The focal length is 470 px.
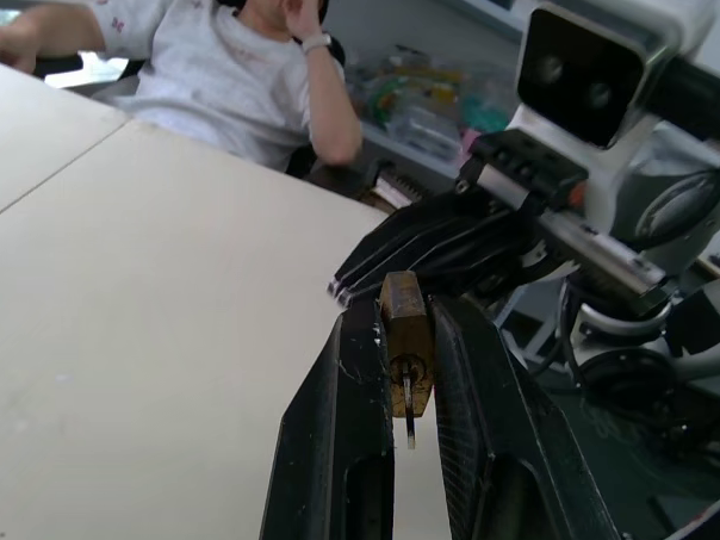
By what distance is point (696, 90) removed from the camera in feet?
0.460

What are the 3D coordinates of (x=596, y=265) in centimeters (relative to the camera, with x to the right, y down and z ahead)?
(7.4, -0.1, 14.6)

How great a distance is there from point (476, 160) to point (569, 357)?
207 millimetres

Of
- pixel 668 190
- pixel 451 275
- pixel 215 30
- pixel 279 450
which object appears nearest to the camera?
pixel 279 450

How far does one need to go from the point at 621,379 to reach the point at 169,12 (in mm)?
972

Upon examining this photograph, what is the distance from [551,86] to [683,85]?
4.0 centimetres

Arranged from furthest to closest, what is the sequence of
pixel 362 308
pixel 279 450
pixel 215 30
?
pixel 215 30 > pixel 362 308 > pixel 279 450

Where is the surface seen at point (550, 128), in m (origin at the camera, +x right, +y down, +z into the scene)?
(0.065, -0.048, 0.160)

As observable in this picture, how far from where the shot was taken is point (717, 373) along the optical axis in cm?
30.3

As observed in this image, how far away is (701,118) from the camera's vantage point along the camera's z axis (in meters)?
0.142

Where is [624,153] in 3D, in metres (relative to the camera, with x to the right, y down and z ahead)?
(0.093, -0.041, 0.166)

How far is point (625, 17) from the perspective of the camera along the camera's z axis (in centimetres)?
12.8

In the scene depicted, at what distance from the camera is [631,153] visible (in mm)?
169

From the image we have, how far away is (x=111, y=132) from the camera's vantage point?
536mm

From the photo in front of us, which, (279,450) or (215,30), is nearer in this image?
(279,450)

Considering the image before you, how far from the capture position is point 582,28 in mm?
126

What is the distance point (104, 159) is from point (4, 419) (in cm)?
32.8

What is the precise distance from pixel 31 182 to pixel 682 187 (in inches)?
18.31

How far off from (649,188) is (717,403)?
225 mm

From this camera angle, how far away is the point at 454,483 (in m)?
0.069

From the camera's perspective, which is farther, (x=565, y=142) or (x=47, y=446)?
(x=47, y=446)

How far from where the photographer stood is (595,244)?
0.145m

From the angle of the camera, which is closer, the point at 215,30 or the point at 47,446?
the point at 47,446
